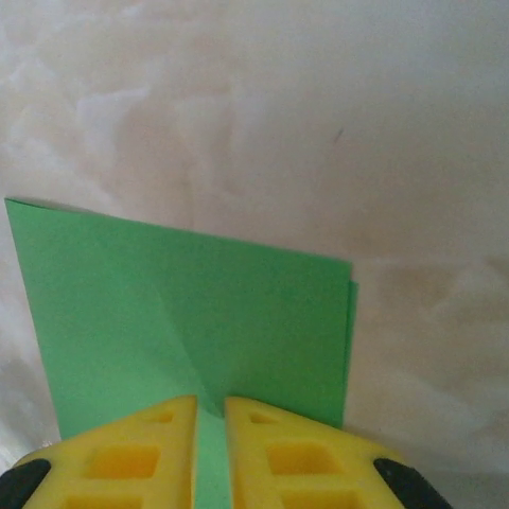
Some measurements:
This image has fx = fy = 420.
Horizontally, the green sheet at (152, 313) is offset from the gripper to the left.
